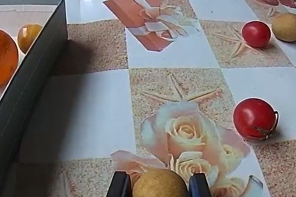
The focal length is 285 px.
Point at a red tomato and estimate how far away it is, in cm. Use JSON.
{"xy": [254, 119], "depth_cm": 14.2}
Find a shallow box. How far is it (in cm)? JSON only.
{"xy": [38, 70], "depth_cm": 15.3}
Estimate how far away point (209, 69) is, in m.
0.193
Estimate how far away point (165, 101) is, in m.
0.169
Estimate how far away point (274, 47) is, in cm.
22.2
